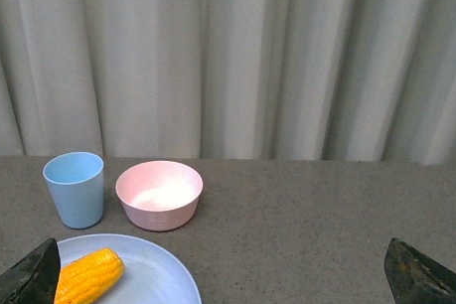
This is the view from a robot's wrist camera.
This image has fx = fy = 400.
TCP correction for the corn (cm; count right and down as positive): -10.4, 23.5
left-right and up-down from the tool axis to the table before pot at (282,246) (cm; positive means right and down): 11.8, 27.6
